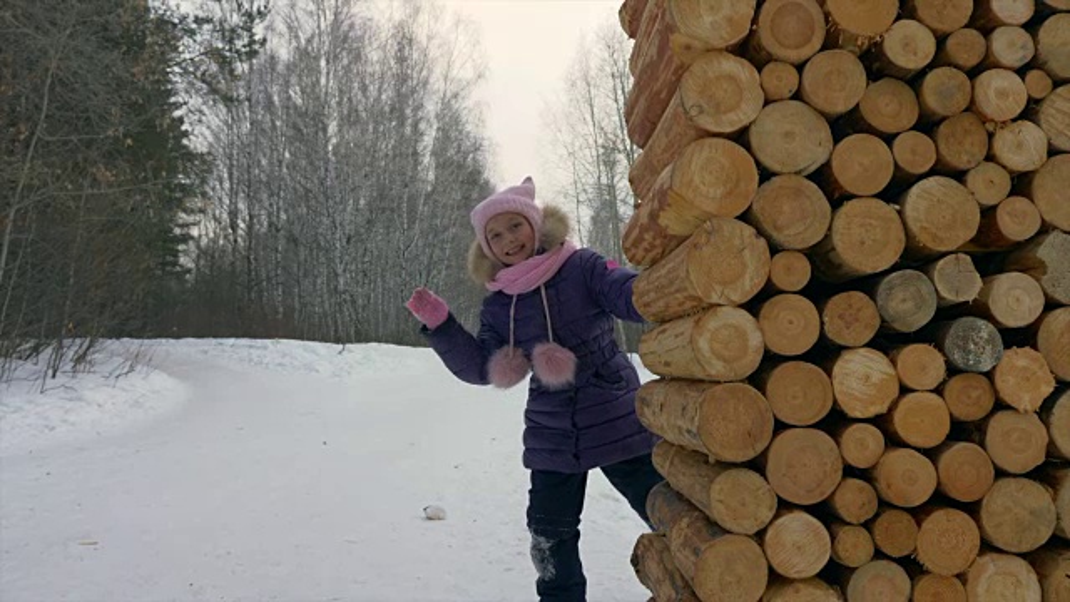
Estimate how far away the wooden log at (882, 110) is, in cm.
168.7
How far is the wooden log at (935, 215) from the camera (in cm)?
163.4
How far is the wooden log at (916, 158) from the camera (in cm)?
167.2
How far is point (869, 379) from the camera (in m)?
1.61
